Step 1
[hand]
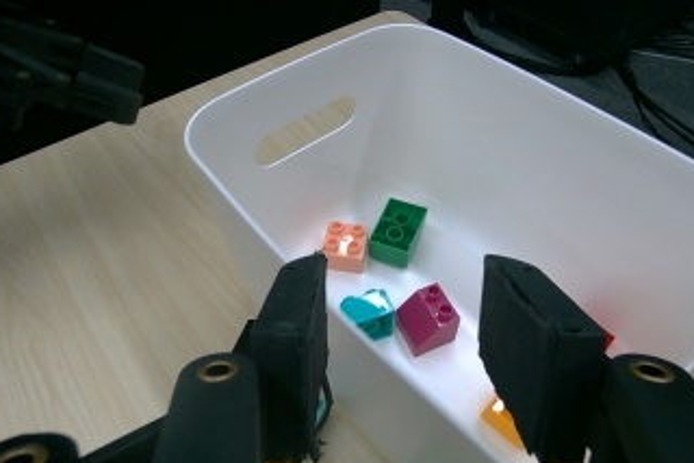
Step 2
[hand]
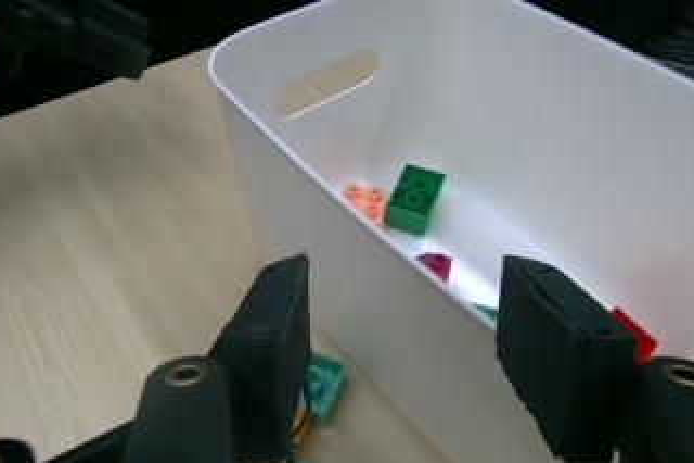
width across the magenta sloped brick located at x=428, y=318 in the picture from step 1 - 0.038 m
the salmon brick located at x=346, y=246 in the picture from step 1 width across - 0.030 m
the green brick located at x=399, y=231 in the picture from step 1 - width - 0.032 m
